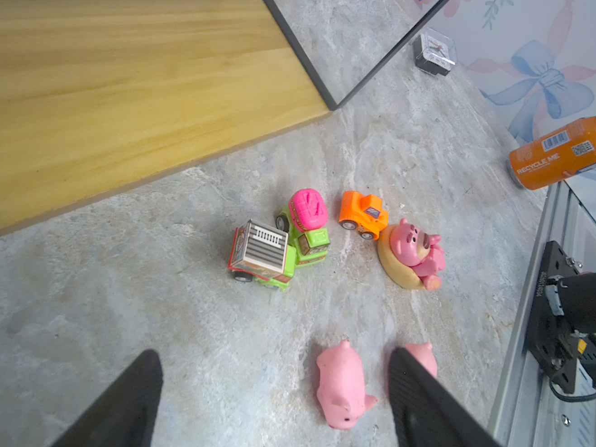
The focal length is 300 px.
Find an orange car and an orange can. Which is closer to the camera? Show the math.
Orange car: pixel (362, 214), depth: about 26.4 cm
Orange can: pixel (582, 146), depth: about 40.5 cm
Depths: 26.4 < 40.5
Closer: orange car
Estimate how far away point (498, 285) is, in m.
0.360
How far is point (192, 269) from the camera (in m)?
0.201
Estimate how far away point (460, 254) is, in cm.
34.6
